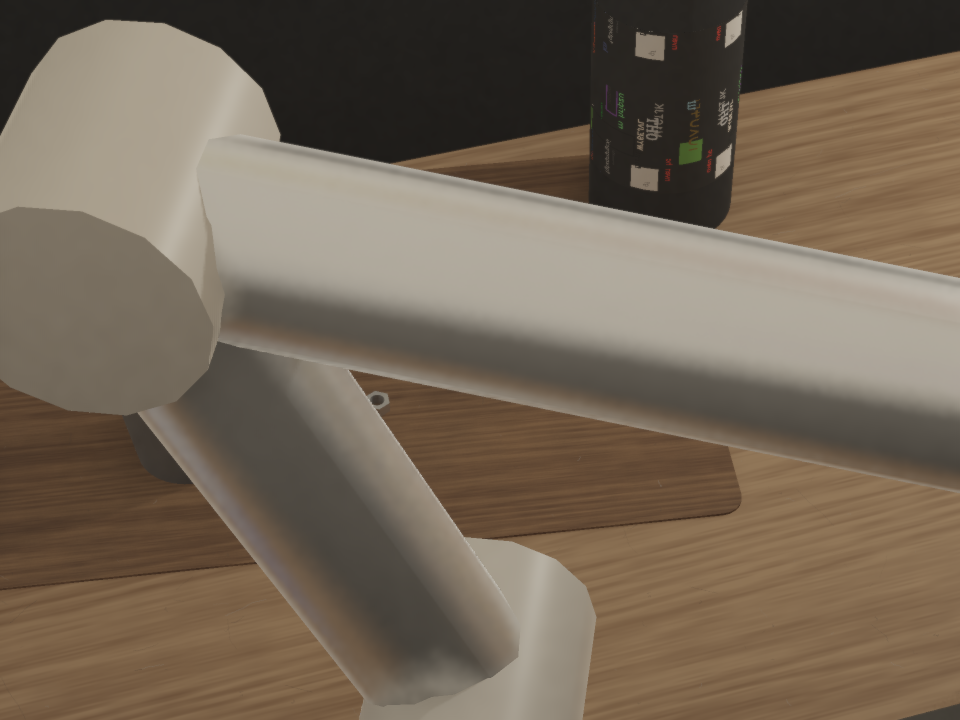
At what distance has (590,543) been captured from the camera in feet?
3.547

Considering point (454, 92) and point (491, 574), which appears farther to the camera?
point (454, 92)

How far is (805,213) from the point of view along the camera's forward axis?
4.155 feet

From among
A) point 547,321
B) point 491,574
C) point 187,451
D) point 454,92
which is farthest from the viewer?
point 454,92

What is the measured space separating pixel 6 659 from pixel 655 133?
46.6 centimetres

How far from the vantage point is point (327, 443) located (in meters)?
0.698

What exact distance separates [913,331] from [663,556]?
462 millimetres

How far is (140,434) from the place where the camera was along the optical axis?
1091 mm

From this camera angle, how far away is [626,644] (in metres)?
1.033

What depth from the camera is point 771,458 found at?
112.1 cm

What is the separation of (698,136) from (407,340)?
0.589 metres

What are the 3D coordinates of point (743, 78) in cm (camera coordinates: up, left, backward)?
(23.3, -21.8, -170.7)

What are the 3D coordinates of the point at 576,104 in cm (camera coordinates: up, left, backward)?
(20.8, -7.8, -167.5)

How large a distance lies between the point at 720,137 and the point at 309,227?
0.613m

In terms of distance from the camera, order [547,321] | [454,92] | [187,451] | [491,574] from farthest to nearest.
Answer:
[454,92]
[491,574]
[187,451]
[547,321]

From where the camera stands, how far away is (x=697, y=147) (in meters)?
1.198

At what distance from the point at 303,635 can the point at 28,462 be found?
7.83 inches

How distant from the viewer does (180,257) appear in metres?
0.612

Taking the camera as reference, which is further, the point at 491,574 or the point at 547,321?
the point at 491,574

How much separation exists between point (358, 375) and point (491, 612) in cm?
41.5

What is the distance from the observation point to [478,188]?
0.649 meters

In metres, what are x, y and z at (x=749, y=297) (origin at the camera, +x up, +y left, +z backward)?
(0.019, -0.082, -0.629)
